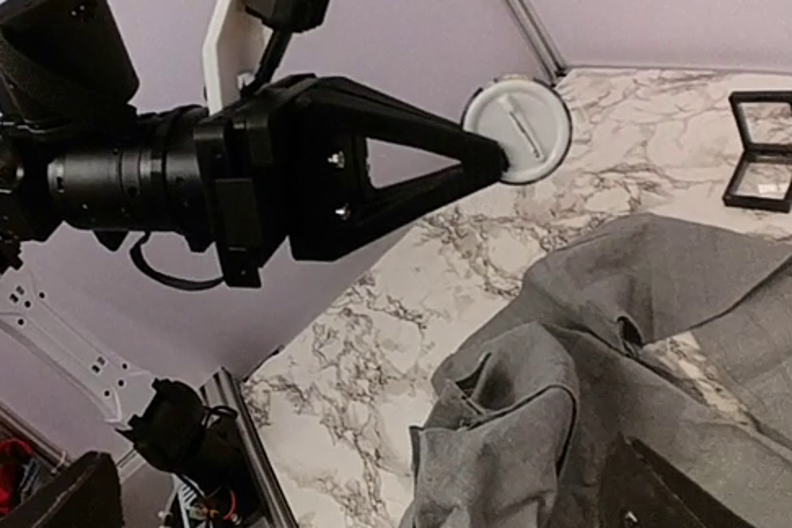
fingertips to the garment at 550,382	10.3 inches.
